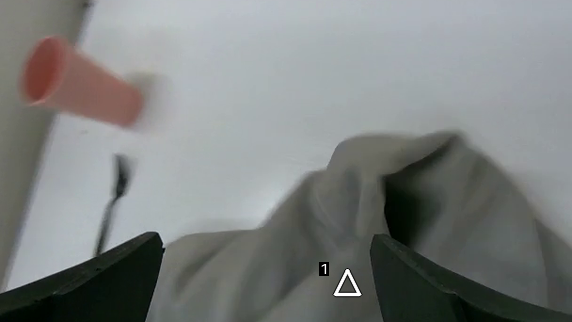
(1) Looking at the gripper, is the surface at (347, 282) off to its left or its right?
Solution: right
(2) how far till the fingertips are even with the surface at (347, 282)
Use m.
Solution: 0.065
